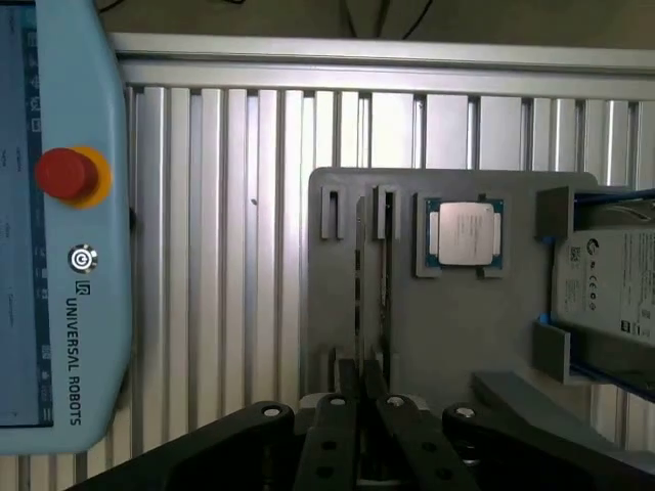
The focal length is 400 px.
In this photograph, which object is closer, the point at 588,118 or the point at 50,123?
the point at 50,123

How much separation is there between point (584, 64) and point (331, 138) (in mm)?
195

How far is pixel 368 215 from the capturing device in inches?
11.12

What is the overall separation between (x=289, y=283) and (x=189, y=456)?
0.211m

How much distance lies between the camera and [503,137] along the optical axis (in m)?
0.292

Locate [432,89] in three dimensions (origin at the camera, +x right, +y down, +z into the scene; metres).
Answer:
(0.076, -0.116, 0.290)

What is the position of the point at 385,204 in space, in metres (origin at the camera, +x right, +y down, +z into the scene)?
(0.038, -0.030, 0.260)

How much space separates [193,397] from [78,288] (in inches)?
4.32

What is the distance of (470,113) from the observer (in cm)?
29.5

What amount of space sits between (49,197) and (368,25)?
110.3 centimetres

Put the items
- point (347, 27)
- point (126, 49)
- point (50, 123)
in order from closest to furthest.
point (50, 123), point (126, 49), point (347, 27)

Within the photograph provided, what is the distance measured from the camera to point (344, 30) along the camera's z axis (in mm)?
1123

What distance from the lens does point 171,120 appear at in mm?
285

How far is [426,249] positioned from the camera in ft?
0.901

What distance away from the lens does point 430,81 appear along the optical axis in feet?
0.951

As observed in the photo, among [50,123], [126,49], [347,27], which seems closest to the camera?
[50,123]

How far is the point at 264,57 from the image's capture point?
0.286m

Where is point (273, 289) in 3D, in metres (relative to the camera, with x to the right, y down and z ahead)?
(-0.038, 0.029, 0.290)

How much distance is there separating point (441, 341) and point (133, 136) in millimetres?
264

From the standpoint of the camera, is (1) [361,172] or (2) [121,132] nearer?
(2) [121,132]

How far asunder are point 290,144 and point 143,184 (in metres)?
0.108

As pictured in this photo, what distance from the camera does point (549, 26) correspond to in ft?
3.741

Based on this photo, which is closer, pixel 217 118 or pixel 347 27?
pixel 217 118
